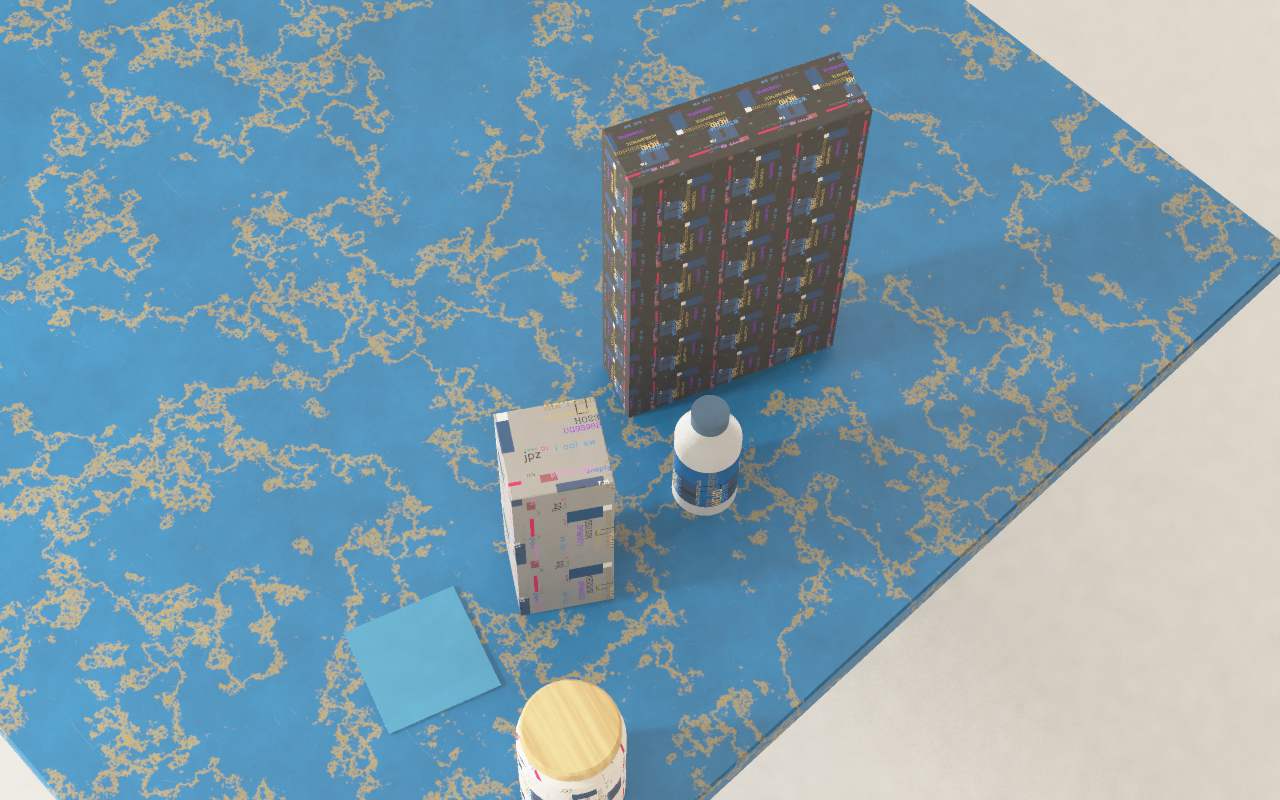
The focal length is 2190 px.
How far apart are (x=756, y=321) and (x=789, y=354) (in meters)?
0.081

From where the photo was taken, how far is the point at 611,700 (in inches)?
61.54

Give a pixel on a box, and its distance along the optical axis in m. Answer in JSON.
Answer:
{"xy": [729, 230], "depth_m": 1.636}

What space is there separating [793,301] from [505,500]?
299mm

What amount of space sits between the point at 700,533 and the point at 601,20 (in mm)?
536

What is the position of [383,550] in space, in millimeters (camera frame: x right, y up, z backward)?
(-205, -121, -1757)

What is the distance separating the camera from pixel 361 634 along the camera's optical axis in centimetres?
171.7

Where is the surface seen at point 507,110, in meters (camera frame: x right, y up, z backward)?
(-0.120, 0.261, -1.978)

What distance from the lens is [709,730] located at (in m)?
1.683

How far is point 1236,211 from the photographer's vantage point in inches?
76.09

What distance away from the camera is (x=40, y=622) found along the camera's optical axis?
172.2cm

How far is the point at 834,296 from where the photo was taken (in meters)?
1.788

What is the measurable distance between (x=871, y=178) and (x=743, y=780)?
750 mm

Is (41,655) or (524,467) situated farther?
(41,655)

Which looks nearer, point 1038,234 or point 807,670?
point 807,670

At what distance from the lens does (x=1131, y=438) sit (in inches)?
102.07

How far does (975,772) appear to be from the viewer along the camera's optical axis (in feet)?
7.815
